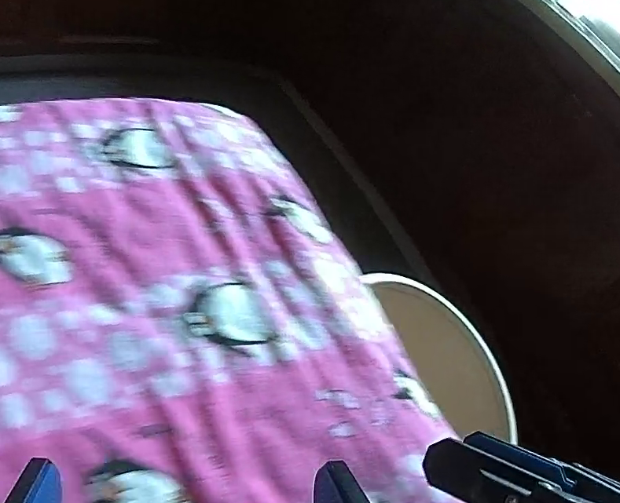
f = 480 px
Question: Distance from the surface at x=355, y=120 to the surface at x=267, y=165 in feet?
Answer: ~3.7 feet

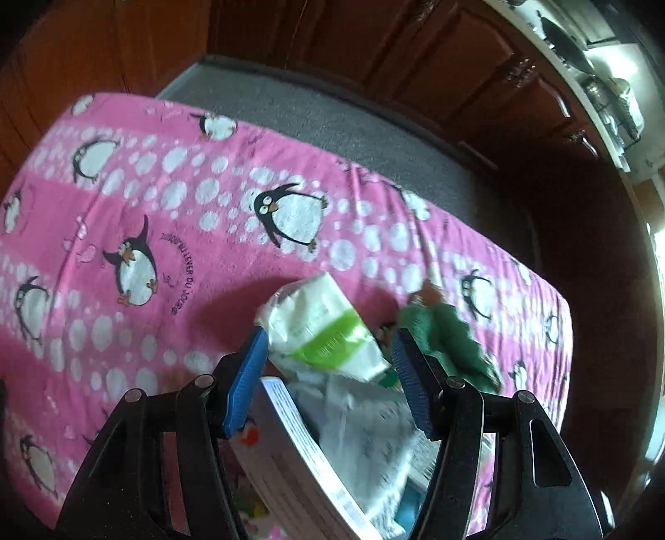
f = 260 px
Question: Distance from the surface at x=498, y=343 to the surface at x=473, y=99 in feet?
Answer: ~3.4 feet

